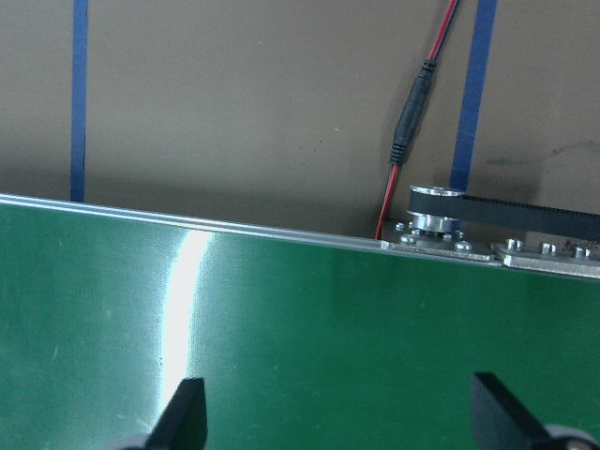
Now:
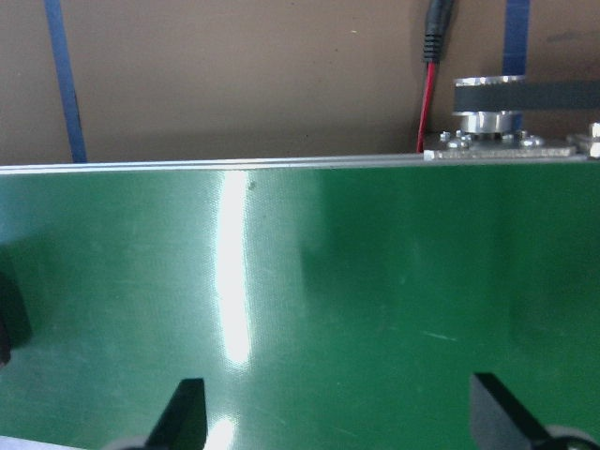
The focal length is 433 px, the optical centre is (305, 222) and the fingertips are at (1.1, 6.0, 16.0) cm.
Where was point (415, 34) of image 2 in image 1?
[385, 141]
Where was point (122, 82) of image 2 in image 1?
[131, 135]
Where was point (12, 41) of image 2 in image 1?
[35, 83]
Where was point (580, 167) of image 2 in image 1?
[496, 271]
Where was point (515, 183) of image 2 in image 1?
[446, 275]
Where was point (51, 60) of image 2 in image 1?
[68, 105]
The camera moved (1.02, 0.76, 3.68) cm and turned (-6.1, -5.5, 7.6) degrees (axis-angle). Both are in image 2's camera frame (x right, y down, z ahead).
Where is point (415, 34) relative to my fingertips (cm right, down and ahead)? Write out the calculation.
In image 1: (385, 141)
Lens distortion: small
Without the rotation = (385, 141) rotated by (6.1, 5.5, -7.6) degrees = (416, 77)
Disparity in y = 77 - 34 = 43 px
Pixels from centre = 77 - 222 = -145 px
Depth = (focal length × move down - pixels from centre × move ahead) / disparity = (433 × 0.76 - (-145) × 3.68) / 43 = (329.08 - (-533.6)) / 43 = 862.68 / 43 = 20.1 cm
Right of the camera = (x - centre x) × depth / focal length = (415 - 305) × 20.1 / 433 = 5.1 cm
Down from the camera = (y - centre y) × depth / focal length = (34 - 222) × 20.1 / 433 = -8.7 cm
Offset = (right, down, depth) - fingertips = (5.1, -8.7, 20.1) - (1.1, 6.0, 16.0) = (4.0, -14.7, 4.1) cm
If I closed now, would that point be between the fingertips? no
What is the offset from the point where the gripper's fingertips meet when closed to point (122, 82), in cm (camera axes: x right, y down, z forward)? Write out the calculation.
In image 1: (131, 135)
Lens distortion: small
Without the rotation = (131, 135) rotated by (6.1, 5.5, -7.6) degrees = (161, 111)
Disparity in x = 161 - 122 = 39 px
Pixels from centre = 161 - 305 = -144 px
Depth = (focal length × move right - pixels from centre × move ahead) / disparity = (433 × 1.02 - (-144) × 3.68) / 39 = (441.66 - (-529.92)) / 39 = 971.58 / 39 = 24.9 cm
Right of the camera = (x - centre x) × depth / focal length = (122 - 305) × 24.9 / 433 = -10.5 cm
Down from the camera = (y - centre y) × depth / focal length = (82 - 222) × 24.9 / 433 = -8.1 cm
Offset = (right, down, depth) - fingertips = (-10.5, -8.1, 24.9) - (1.1, 6.0, 16.0) = (-11.6, -14.1, 8.9) cm
If I closed now, would that point be between the fingertips? no
